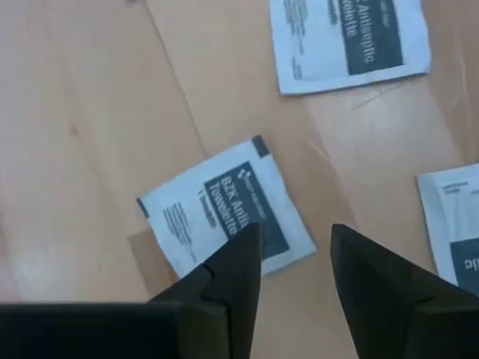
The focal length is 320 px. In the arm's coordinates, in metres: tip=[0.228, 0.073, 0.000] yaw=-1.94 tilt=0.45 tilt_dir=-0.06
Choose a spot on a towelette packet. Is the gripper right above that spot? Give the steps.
Towelette packet: pixel (229, 213)
Spot straight below the gripper: (300, 232)
Offset right in the picture ≈ -0.027 m
Offset up in the picture ≈ 0.007 m
Picture right, in the arm's axes = (cos(yaw), sin(yaw)) = (cos(-1.94), sin(-1.94)) = (-0.361, -0.933)
Picture up, in the arm's axes = (-sin(yaw), cos(yaw)) = (0.933, -0.361)
Move = offset right * picture right + offset up * picture up = -0.027 * (-0.361, -0.933) + 0.007 * (0.933, -0.361) = (0.016, 0.023) m
Target = tip + move = (0.228, 0.073) + (0.016, 0.023) = (0.244, 0.096) m
Length of the move = sqrt(0.016^2 + 0.023^2) = 0.028 m
Lined up (within 0.02 m)? 0.028 >= 0.02, so no
